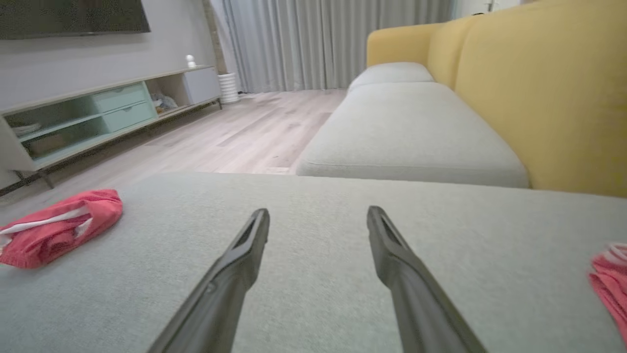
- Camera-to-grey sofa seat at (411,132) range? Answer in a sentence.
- Seen from the camera, the grey sofa seat at (411,132) lies at a depth of 0.66 m.
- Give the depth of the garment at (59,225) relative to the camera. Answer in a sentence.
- Measured from the camera, the garment at (59,225) is 0.34 m away.
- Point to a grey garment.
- No grey garment in view, so I can't say.
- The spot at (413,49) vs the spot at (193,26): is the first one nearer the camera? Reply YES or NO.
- YES.
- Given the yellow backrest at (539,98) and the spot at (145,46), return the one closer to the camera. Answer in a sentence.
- Looking at the yellow backrest at (539,98) and the spot at (145,46), what sits nearer the lens is the yellow backrest at (539,98).
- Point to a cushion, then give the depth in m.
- (318,274), 0.26 m
